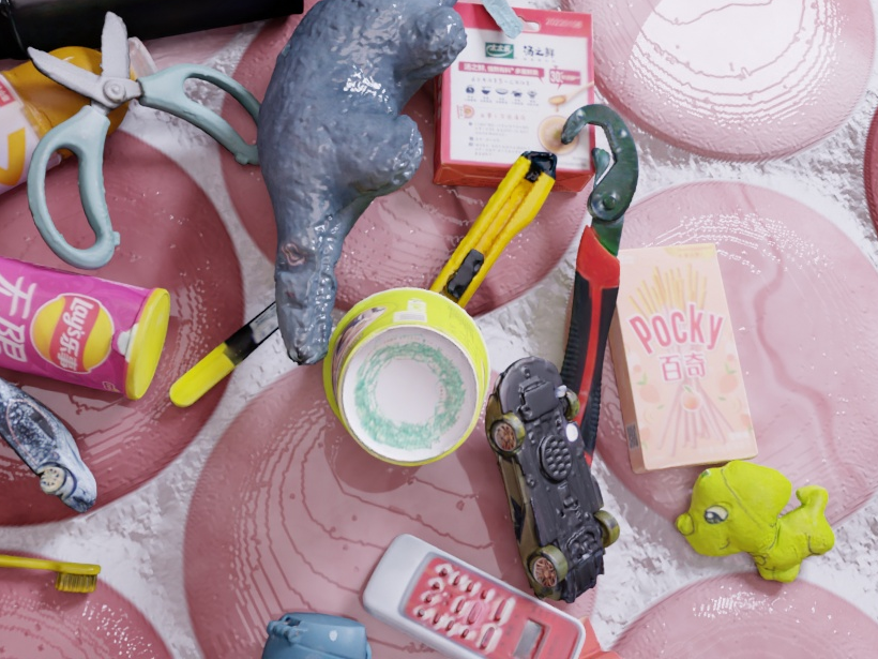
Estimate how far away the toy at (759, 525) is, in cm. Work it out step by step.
Edge pixels: (692, 490), (833, 545)
Real size: about 10.3 cm
Size in pixels = sqrt((833 - 692)^2 + (545 - 490)^2) = 151 px
Focal length: about 980 px
Depth = focal length * real size / size in pixels = 980 * 10.3 / 151 = 66.8 cm
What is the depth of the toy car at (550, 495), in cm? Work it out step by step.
Edge pixels: (515, 361), (585, 592)
Real size: about 15.4 cm
Size in pixels = sqrt((585 - 515)^2 + (592 - 361)^2) = 241 px
Depth = focal length * real size / size in pixels = 980 * 15.4 / 241 = 62.6 cm
